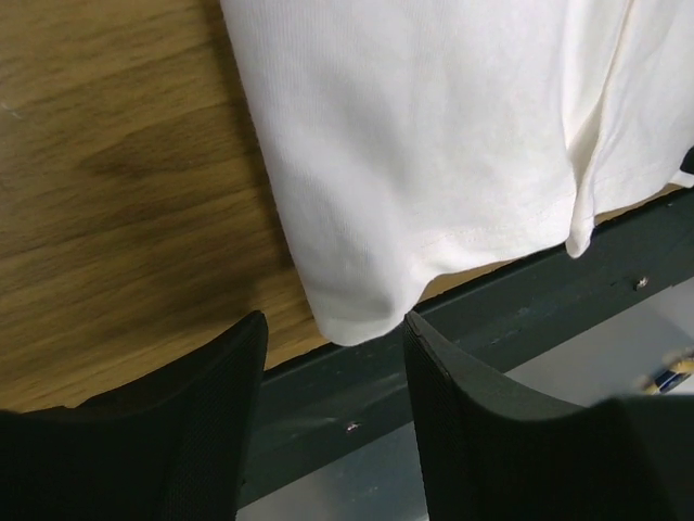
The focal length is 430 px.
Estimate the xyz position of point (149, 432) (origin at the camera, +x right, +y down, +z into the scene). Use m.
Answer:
(-0.031, 0.026, 0.066)

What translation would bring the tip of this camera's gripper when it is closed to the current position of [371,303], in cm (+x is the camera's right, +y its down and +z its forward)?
(1.4, -0.5, 0.4)

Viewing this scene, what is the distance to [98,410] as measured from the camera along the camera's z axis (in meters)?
0.066

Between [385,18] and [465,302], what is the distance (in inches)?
6.25

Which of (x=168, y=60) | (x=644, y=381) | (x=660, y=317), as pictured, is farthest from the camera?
(x=644, y=381)

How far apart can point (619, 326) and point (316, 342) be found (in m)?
0.325

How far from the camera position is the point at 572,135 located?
14.6cm

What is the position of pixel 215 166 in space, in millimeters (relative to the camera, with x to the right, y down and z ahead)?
(-35, -26, 110)

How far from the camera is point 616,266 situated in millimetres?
281

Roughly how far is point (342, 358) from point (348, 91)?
5.34 inches

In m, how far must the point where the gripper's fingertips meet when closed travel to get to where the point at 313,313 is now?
0.010

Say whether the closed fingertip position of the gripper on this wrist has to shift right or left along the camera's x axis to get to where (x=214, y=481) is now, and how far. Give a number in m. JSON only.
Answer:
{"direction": "left", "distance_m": 0.025}

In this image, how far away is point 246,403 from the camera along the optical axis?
124 millimetres

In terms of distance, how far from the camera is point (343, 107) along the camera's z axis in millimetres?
101

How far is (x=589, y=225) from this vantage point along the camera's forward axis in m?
0.172

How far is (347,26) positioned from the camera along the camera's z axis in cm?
8.9

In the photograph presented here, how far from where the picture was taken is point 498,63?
11.0cm

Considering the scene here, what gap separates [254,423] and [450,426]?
0.489ft

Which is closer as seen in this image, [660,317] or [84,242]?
[84,242]

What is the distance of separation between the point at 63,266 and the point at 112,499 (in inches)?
2.83

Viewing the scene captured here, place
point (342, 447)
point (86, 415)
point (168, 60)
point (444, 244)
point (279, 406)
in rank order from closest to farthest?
1. point (86, 415)
2. point (168, 60)
3. point (444, 244)
4. point (279, 406)
5. point (342, 447)

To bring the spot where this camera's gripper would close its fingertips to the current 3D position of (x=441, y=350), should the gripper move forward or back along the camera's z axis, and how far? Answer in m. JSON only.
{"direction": "back", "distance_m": 0.043}

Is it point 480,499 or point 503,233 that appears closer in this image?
point 480,499

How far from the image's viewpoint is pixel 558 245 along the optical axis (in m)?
0.228

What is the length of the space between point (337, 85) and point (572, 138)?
95 mm

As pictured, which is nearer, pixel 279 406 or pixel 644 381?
pixel 279 406

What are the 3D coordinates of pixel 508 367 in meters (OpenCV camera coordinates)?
(0.118, 0.076, 0.315)
